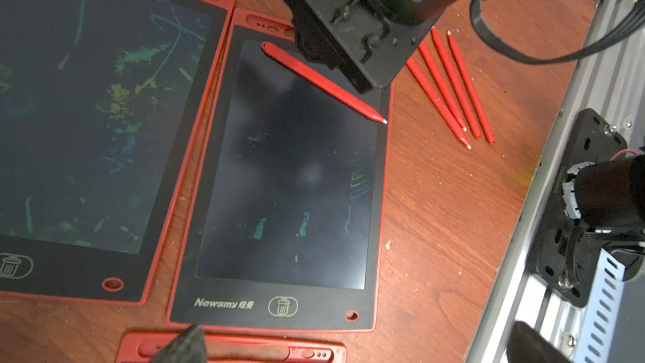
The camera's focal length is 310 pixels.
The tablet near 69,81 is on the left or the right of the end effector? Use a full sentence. Relative to the gripper, the tablet near 69,81 is on the left.
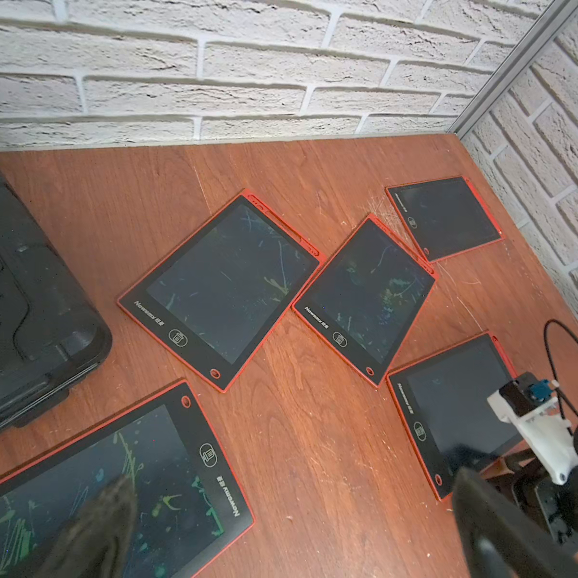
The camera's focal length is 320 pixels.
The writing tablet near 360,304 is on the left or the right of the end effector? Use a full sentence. Relative to the gripper, the writing tablet near 360,304 is on the right.
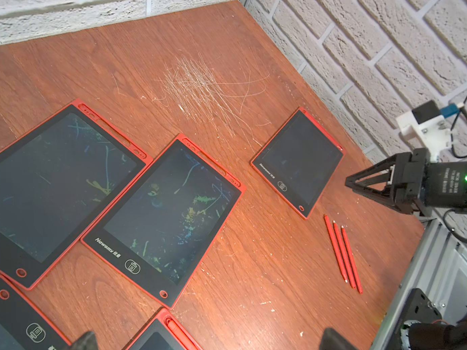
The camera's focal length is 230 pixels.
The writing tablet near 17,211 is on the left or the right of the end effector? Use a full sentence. Relative to the gripper, the writing tablet near 17,211 is on the left.
